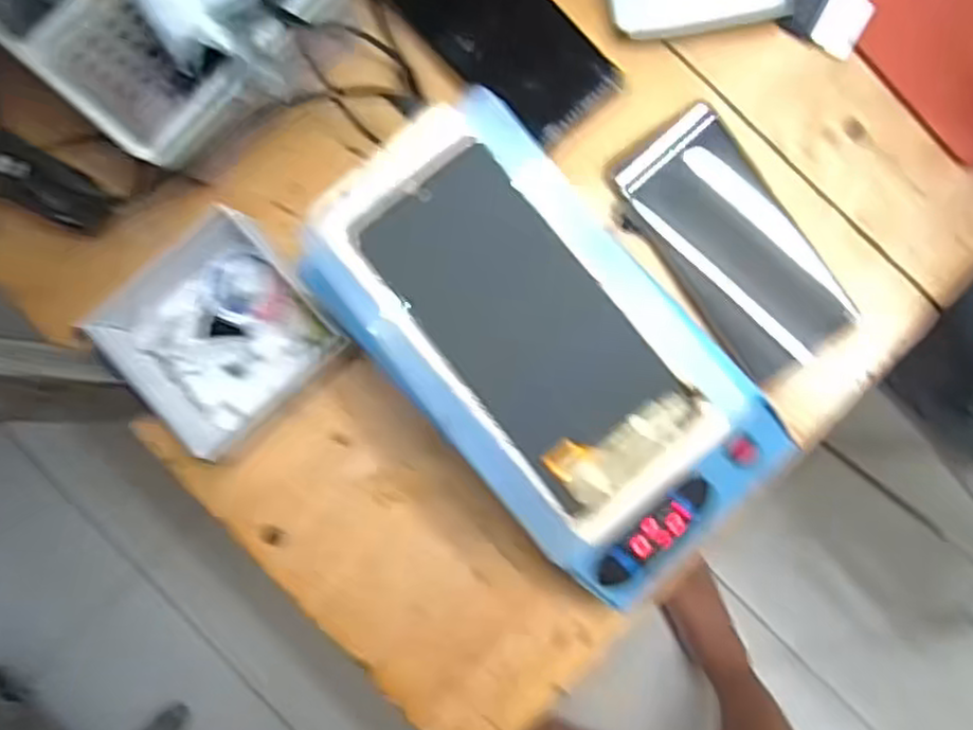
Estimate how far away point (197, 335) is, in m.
0.423
